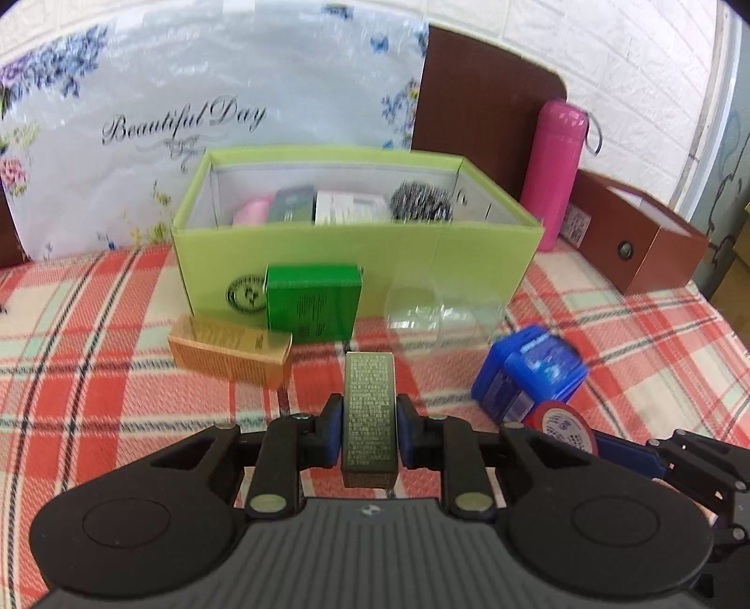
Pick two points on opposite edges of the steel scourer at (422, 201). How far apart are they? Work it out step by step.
Physical size ≈ 5.0 cm
Edges: (389, 202), (452, 201)
Size in pixels = √((452 − 389)² + (202 − 201)²) = 63 px
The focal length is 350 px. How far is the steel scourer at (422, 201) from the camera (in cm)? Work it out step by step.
Depth = focal length × physical size / size in pixels = 350 × 5.0 / 63 = 27.8 cm
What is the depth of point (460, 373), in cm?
25.5
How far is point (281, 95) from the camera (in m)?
0.274
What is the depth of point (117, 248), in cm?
31.5
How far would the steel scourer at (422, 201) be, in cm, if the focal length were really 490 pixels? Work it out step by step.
Depth = focal length × physical size / size in pixels = 490 × 5.0 / 63 = 38.9 cm
